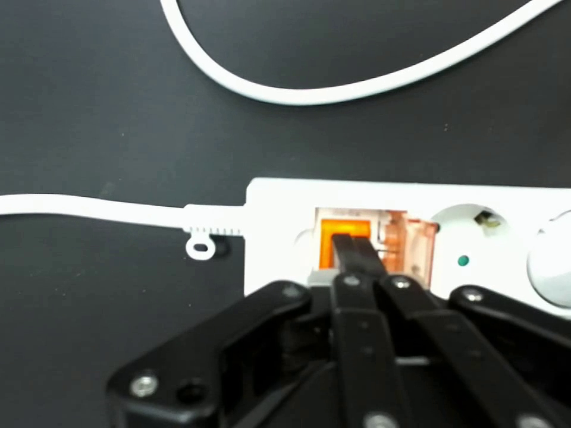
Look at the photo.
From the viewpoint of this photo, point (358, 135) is 20.2 cm away.
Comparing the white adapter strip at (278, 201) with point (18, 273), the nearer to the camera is the white adapter strip at (278, 201).
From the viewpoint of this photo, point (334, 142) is 20.3 cm away.
